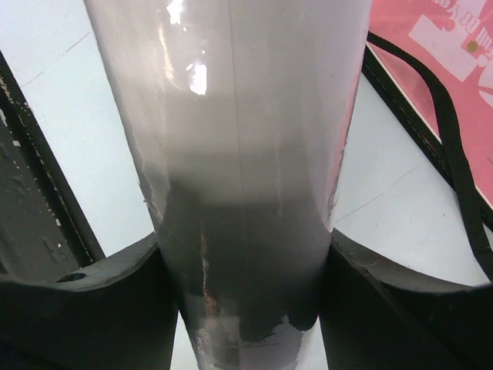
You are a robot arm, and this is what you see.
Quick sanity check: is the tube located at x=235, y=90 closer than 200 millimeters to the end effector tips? Yes
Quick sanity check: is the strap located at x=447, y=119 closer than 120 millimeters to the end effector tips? No
